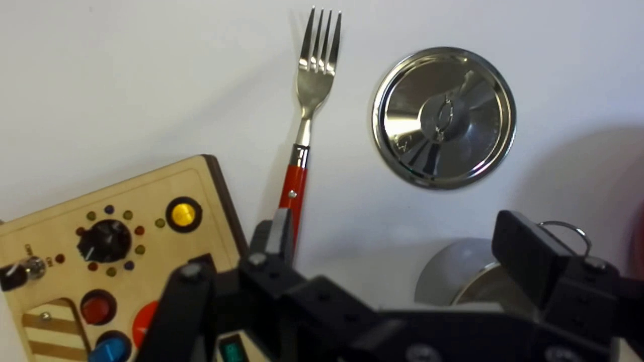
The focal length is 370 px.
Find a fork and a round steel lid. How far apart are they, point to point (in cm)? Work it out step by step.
Fork: at (316, 67), depth ≈ 26.4 cm
Round steel lid: at (444, 104), depth ≈ 25.8 cm
Gap in the image plane ≈ 9.4 cm
Depth gap = 26.4 - 25.8 = 0.6 cm
Distance = sqrt(gap in the image plane^2 + depth gap^2) = sqrt(9.4^2 + 0.6^2) = 9.4 cm
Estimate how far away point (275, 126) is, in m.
0.266
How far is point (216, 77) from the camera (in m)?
0.267
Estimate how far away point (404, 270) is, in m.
0.265
